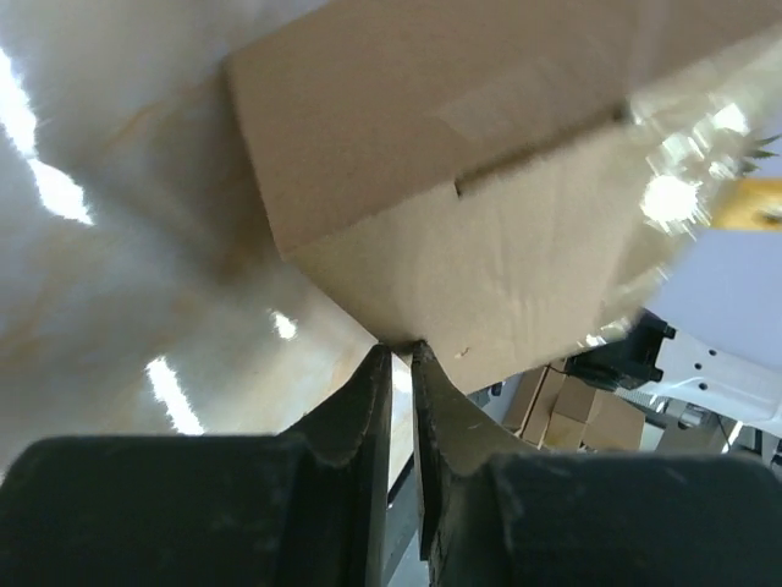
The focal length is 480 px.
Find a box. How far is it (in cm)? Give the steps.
Location: (604, 416)
Edges: (553, 410), (641, 437)
Span in pixels = sqrt((641 - 553)^2 + (437 - 410)^2) = 92 px
True span: about 13.3 cm
Depth = focal length * true span / span in pixels = 480 * 13.3 / 92 = 69.4 cm
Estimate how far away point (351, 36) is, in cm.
8.8
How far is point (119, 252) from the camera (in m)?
0.090
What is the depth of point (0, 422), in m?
0.081
